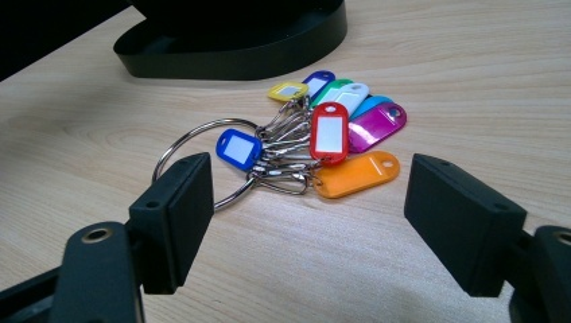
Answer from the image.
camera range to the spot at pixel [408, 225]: 13.3 centimetres.
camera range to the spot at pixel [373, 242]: 13.2 centimetres.
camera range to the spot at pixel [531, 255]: 6.2 centimetres.
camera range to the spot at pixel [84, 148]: 25.8 centimetres.
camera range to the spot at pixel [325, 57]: 26.3 centimetres.
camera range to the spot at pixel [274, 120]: 20.0 centimetres.
